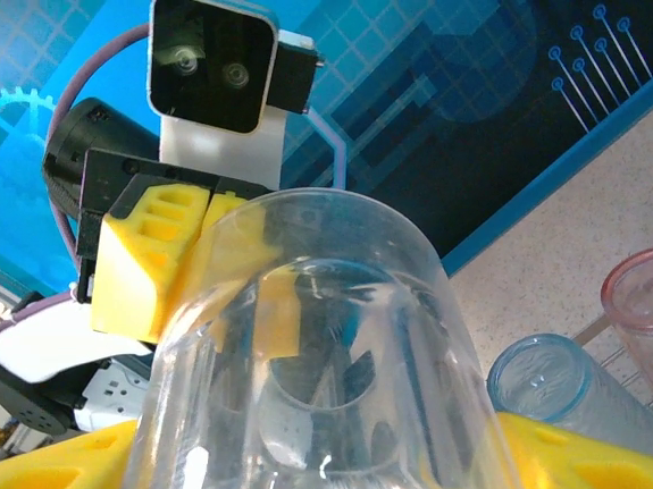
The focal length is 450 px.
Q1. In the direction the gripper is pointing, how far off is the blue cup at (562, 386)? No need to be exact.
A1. about 14 cm

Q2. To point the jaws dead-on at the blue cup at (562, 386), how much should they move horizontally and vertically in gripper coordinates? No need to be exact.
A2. 14 cm to the right; 10 cm down

